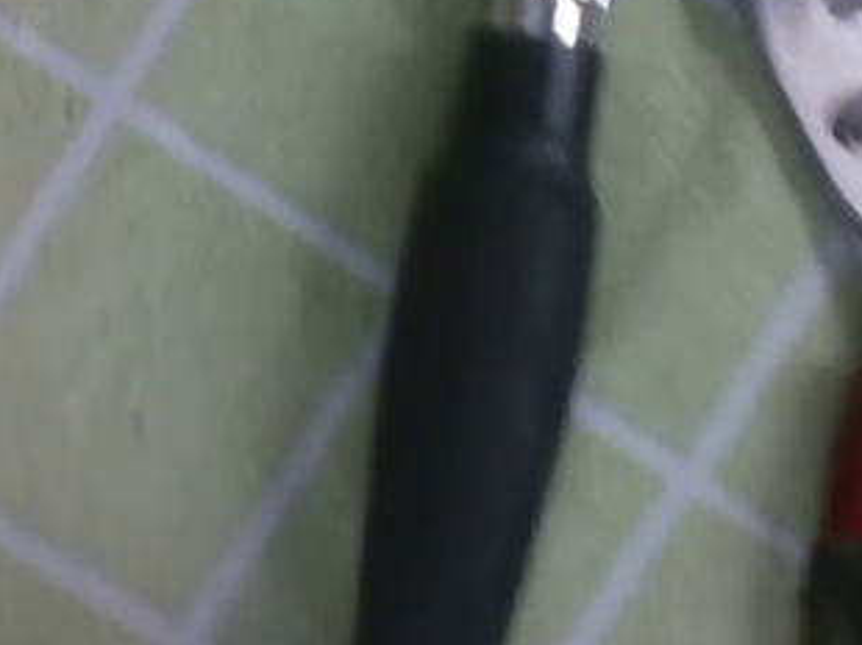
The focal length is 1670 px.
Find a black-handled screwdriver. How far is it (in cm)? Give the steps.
Pixel: (501, 229)
Opposite edges: (397, 277), (586, 313)
Size in pixels = √((586 − 397)² + (313 − 277)²) = 192 px
Physical size ≈ 2.1 cm
Depth = focal length × physical size ÷ size in pixels = 1670 × 2.1 ÷ 192 = 18.3 cm
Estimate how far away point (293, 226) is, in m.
0.192
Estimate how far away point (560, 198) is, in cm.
18.1
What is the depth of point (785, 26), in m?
0.190
